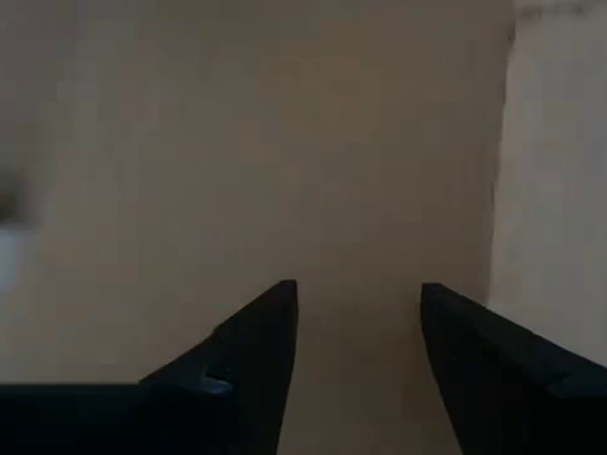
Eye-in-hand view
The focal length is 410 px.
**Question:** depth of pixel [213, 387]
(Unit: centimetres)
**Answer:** 5.7 cm

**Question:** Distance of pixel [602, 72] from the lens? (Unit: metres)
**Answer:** 0.249 m

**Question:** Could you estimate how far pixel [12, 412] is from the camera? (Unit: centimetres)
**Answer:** 3.6 cm

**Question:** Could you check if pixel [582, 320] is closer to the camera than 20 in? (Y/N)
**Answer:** Y

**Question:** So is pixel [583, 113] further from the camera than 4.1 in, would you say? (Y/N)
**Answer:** Y

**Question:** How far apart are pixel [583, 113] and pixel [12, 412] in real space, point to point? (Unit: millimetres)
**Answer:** 304 mm

